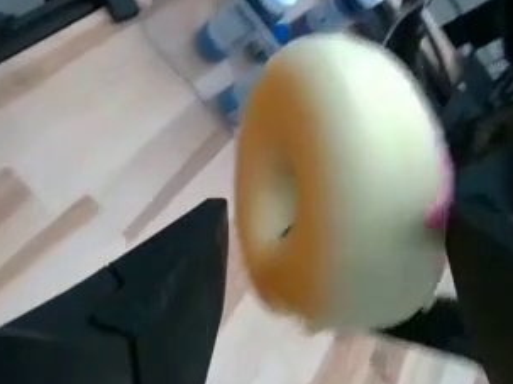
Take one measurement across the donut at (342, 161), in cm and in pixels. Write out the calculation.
True size: about 6.7 cm
Edge pixels: (342, 34), (342, 327)
Apparent size = 327 - 34 = 293 px
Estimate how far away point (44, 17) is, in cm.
38.4
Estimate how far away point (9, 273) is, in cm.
31.3
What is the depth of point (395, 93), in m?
0.118
